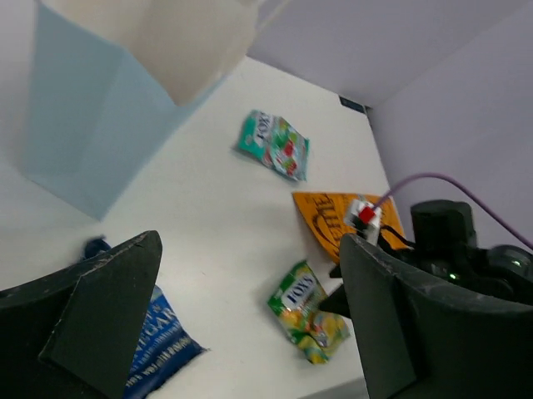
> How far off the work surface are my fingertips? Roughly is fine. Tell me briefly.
I'd estimate 0.33 metres.
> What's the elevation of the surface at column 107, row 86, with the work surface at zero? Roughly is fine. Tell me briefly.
It's 0.24 metres up.
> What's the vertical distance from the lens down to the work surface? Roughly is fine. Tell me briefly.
The camera is at 0.45 metres.
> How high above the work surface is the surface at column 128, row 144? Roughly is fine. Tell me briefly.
Its height is 0.20 metres.
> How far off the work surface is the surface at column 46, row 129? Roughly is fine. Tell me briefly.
Its height is 0.13 metres.
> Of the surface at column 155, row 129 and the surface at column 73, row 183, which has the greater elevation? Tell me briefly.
It's the surface at column 155, row 129.
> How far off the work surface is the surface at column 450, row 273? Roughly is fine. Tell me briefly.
Its height is 0.25 metres.
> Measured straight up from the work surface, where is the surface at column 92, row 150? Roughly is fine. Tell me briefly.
It's 0.15 metres up.
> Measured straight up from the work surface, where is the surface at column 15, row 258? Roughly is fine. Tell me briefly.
Its height is 0.00 metres.
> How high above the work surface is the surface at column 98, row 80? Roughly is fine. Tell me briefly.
It's 0.24 metres up.
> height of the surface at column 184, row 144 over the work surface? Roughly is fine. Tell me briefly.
It's 0.00 metres up.
